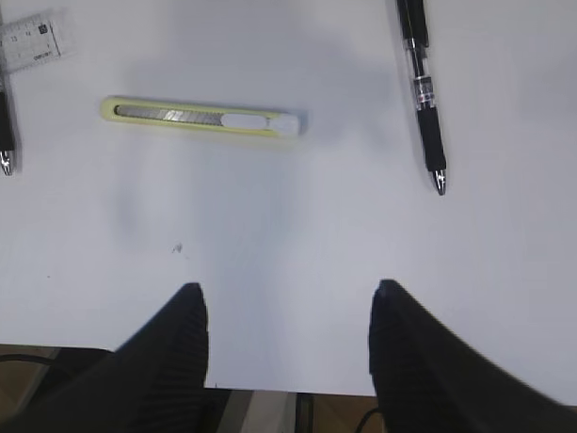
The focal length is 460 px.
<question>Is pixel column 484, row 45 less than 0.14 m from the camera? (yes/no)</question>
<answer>No.</answer>
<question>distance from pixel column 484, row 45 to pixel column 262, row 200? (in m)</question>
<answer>0.165</answer>
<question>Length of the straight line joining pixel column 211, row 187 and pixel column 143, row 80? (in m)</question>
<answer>0.081</answer>
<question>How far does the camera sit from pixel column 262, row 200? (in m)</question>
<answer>0.302</answer>
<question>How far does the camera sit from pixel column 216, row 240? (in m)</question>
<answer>0.309</answer>
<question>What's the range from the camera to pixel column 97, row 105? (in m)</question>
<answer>0.301</answer>
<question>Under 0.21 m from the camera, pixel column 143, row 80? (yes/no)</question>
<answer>No.</answer>
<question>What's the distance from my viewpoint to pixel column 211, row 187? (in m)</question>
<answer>0.304</answer>
